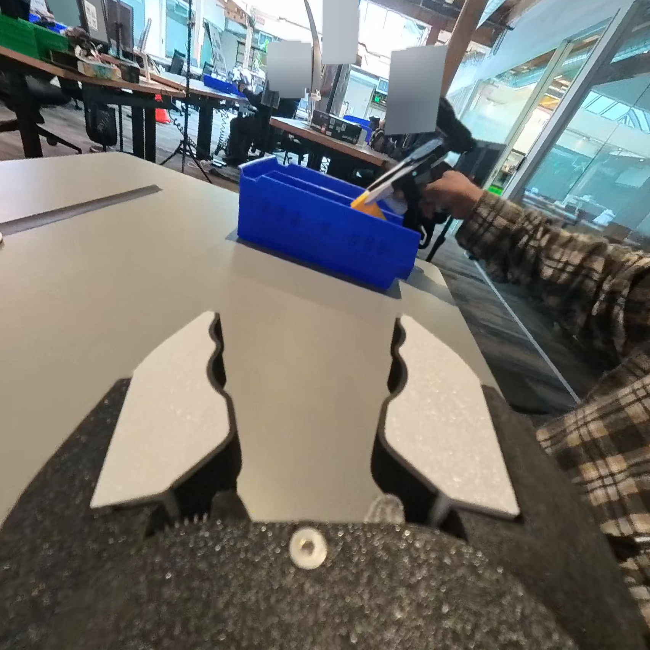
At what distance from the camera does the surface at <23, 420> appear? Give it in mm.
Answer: 175 mm
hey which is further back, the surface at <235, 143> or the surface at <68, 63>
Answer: the surface at <235, 143>
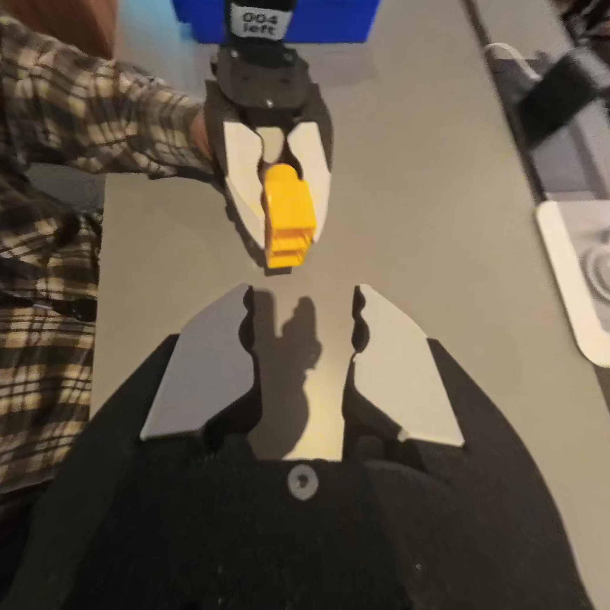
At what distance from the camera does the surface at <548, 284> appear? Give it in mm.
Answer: 338 mm
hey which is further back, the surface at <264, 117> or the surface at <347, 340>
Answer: the surface at <347, 340>
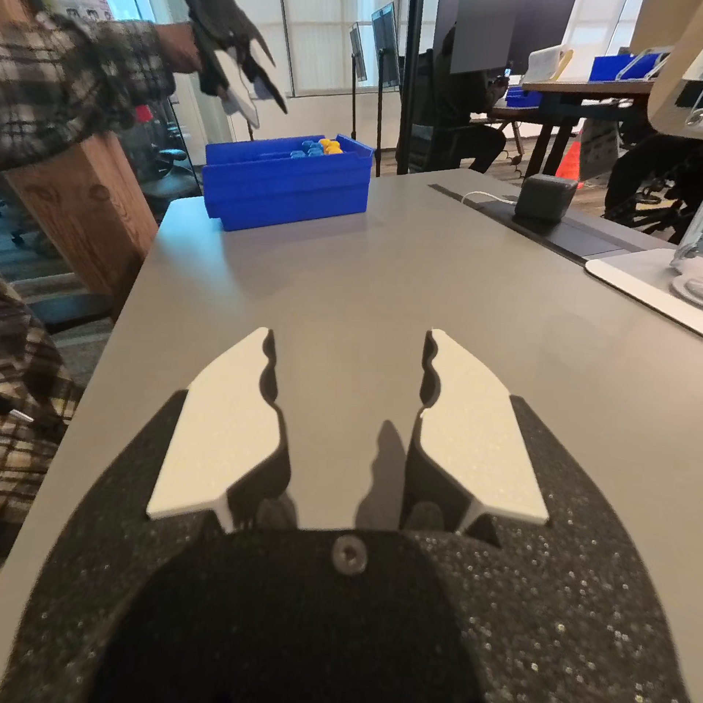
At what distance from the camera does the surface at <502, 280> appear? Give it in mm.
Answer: 375 mm
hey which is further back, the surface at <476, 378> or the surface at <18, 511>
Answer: the surface at <18, 511>
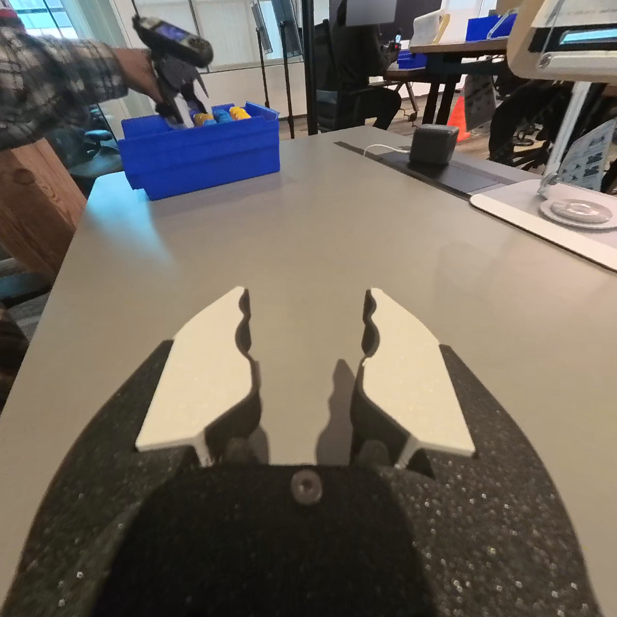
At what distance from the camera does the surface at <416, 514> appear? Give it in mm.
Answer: 46 mm
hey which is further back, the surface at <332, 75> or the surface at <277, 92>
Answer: the surface at <277, 92>
